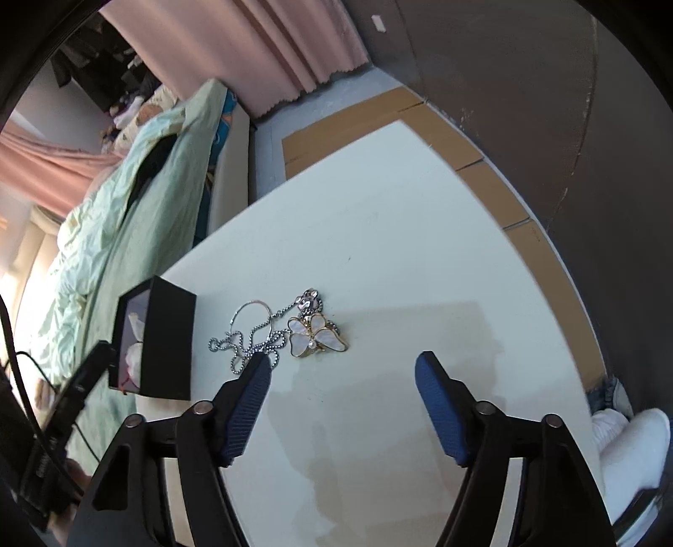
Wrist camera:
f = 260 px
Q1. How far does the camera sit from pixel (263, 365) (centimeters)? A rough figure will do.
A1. Approximately 11 centimeters.

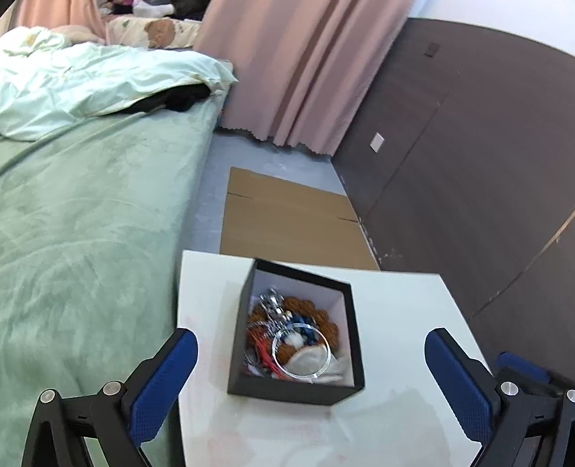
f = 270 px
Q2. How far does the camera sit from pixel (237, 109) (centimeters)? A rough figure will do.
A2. Approximately 145 centimeters.

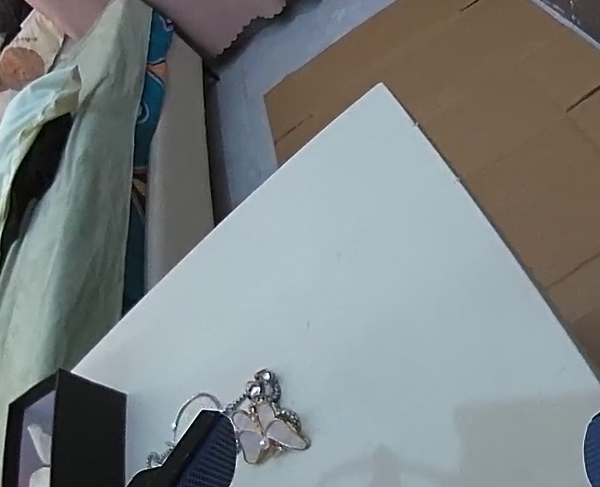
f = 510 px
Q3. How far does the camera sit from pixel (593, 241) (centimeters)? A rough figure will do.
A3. Approximately 60 centimeters.

